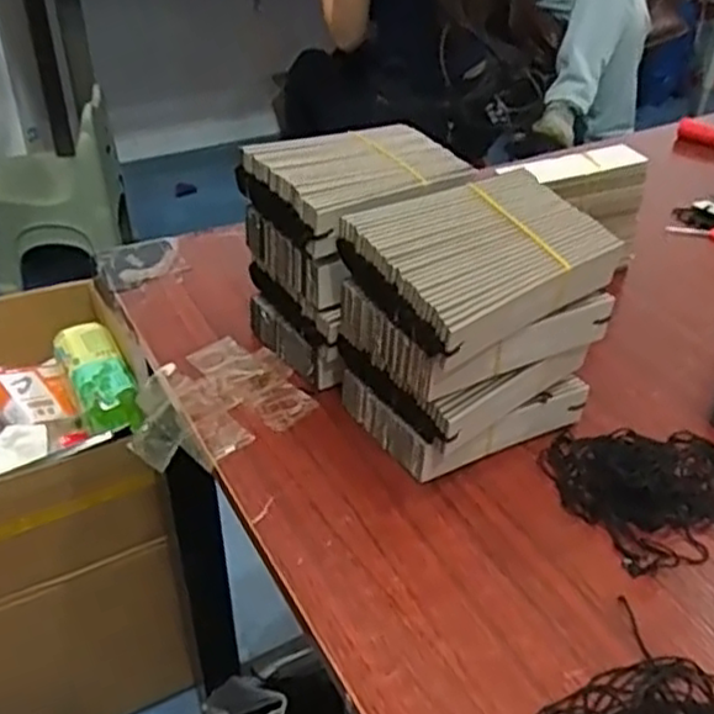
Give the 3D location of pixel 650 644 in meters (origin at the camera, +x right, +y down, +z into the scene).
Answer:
(0.152, 0.149, 0.418)

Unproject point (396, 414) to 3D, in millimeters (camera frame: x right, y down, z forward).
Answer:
(25, 36, 503)

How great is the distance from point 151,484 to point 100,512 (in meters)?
0.063

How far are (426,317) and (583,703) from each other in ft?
0.666

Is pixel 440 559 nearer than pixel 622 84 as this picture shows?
Yes

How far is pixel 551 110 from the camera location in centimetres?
222.0

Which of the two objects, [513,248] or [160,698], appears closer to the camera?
[513,248]

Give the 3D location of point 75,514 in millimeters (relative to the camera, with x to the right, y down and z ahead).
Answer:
(-307, 173, 868)

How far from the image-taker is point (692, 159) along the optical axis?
954 mm

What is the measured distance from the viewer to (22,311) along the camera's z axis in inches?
42.28

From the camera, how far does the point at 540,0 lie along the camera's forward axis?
2.526 meters

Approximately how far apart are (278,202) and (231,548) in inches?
32.82

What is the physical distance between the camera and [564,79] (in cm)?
223.0

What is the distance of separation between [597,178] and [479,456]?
264 mm

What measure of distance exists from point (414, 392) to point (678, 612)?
7.28 inches

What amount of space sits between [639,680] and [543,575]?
0.077 meters

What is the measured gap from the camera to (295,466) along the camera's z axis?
0.514 m

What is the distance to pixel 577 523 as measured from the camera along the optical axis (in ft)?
1.581

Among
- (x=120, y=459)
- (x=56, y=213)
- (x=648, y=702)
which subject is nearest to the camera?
(x=648, y=702)

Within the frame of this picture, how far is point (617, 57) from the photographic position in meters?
2.295

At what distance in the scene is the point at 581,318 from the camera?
1.570 feet

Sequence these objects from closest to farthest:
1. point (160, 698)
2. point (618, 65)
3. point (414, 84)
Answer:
point (160, 698), point (414, 84), point (618, 65)

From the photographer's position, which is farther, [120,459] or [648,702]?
[120,459]
